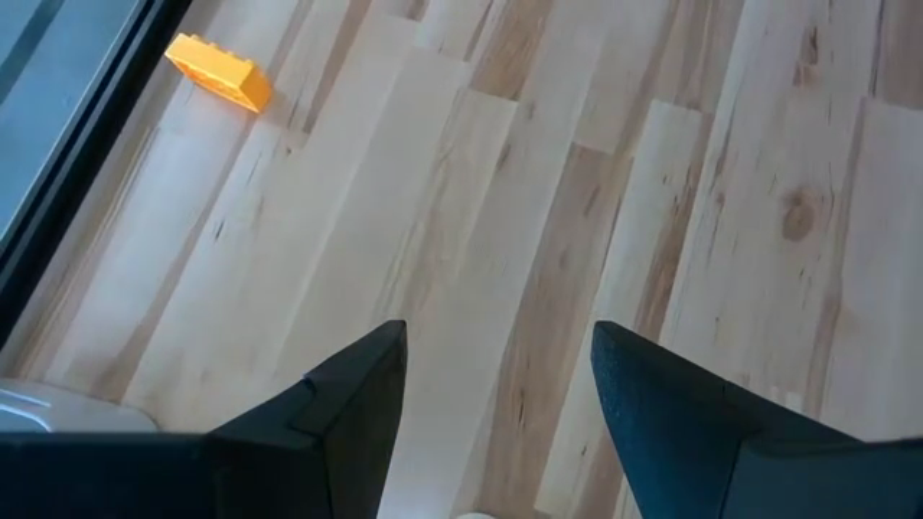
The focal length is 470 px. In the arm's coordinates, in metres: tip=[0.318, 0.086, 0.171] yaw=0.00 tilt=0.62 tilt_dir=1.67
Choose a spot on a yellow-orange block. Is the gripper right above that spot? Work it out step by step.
Yellow-orange block: at (225, 74)
Spot straight below the gripper: (504, 374)
Gap right in the image ≈ -0.185 m
Gap up in the image ≈ 0.198 m
Image right, in the arm's axes = (cos(yaw), sin(yaw)) = (cos(0.00), sin(0.00)) = (1.000, 0.000)
Image up, in the arm's axes = (-sin(yaw), cos(yaw)) = (0.000, 1.000)
Move = gap right * image right + gap up * image up = -0.185 * (1.000, 0.000) + 0.198 * (0.000, 1.000) = (-0.185, 0.198) m
Target = tip + move = (0.318, 0.086) + (-0.185, 0.198) = (0.133, 0.284) m
Length of the move = sqrt((-0.185)^2 + 0.198^2) = 0.271 m
Lined up (within 0.02 m)? 0.271 >= 0.02, so no
